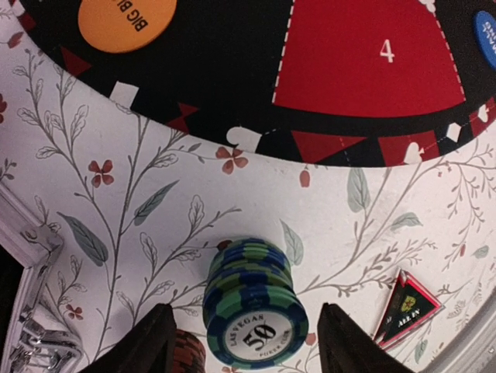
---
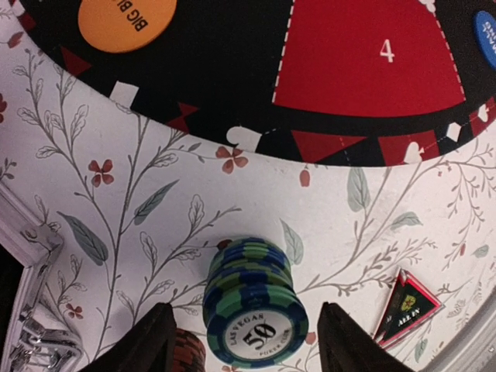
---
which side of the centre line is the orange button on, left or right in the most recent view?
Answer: left
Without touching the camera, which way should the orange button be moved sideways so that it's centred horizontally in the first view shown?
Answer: right
